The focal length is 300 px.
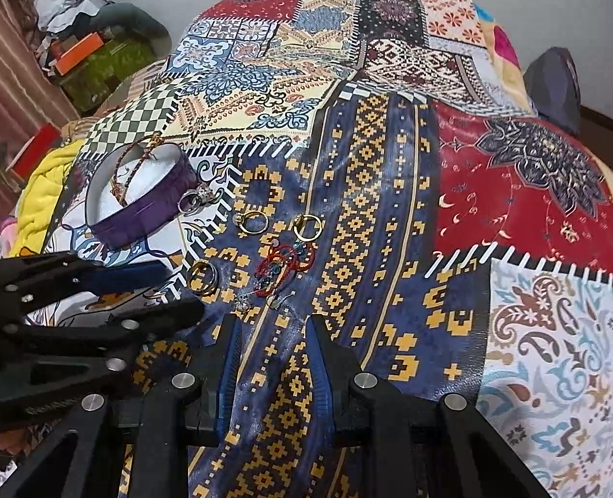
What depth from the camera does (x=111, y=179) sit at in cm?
21.4

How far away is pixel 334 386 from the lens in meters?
0.079

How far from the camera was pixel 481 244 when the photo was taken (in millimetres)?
125

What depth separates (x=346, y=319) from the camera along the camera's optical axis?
0.498 feet

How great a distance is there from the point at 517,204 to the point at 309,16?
62.1 centimetres

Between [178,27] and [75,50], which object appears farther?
[178,27]

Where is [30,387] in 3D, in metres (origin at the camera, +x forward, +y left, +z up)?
(0.062, 0.093, -0.049)

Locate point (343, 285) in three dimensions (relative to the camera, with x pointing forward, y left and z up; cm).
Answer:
(17.2, -2.1, -2.1)

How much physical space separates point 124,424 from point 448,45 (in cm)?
66.0

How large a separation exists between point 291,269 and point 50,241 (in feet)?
0.853

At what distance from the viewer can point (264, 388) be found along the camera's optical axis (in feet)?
0.477

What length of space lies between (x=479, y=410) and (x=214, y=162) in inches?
9.62

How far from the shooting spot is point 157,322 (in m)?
0.131

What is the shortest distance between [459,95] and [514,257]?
0.339 metres

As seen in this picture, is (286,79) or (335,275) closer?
(335,275)

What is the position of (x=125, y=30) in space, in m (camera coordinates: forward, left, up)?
(1.075, 0.933, 1.211)

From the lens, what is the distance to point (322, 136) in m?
0.211

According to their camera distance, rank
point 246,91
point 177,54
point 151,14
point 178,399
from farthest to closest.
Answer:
point 151,14
point 177,54
point 246,91
point 178,399

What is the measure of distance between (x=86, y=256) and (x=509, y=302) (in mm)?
296

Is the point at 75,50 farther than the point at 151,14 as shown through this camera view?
No

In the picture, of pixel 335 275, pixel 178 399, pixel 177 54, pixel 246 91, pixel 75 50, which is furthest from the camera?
pixel 75 50

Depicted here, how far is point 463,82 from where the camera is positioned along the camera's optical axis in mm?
380

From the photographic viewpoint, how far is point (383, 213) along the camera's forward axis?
18.7cm
